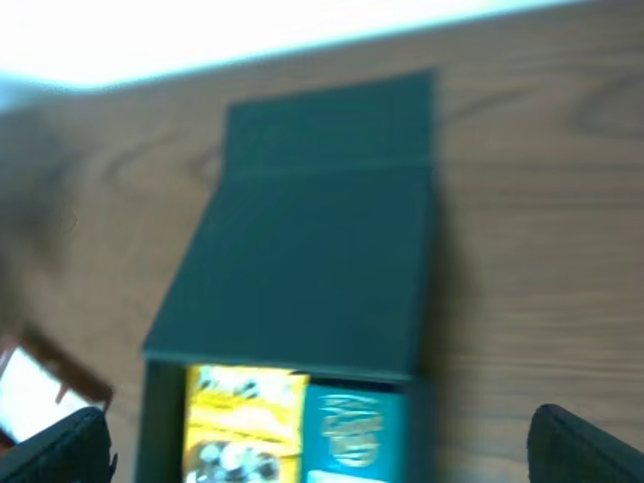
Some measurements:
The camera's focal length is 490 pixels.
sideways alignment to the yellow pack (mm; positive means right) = -53
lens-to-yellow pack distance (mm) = 373
